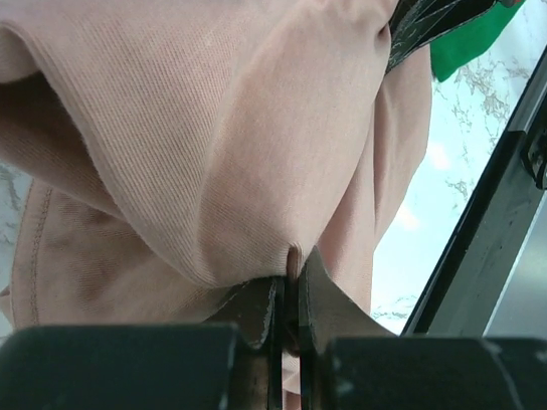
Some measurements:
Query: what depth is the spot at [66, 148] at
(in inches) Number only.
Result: 3.9
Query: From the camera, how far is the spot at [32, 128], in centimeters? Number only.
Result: 9.6
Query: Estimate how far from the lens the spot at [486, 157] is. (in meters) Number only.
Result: 0.417
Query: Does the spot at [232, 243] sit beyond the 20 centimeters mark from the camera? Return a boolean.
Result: false
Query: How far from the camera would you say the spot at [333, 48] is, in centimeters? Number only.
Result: 15.0
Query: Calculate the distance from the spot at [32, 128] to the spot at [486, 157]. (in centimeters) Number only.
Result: 43.4
